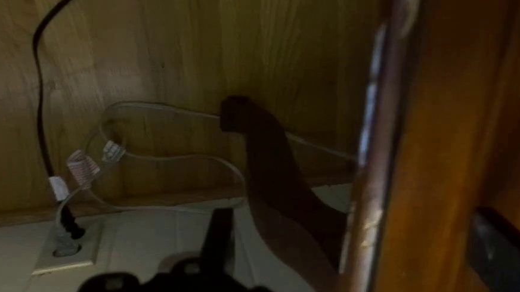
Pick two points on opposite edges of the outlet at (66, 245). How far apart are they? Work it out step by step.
Physical size ≈ 4.7 cm
Edge pixels: (64, 231), (70, 268)
Apparent size = √((70 − 64)² + (268 − 231)²) = 37 px
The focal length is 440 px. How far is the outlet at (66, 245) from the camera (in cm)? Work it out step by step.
Depth = focal length × physical size / apparent size = 440 × 4.7 / 37 = 55.9 cm
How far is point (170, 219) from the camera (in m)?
0.613
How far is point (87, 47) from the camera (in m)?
0.556
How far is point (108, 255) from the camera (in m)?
0.534
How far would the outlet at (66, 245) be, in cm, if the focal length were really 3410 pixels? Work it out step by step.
Depth = focal length × physical size / apparent size = 3410 × 4.7 / 37 = 433.2 cm
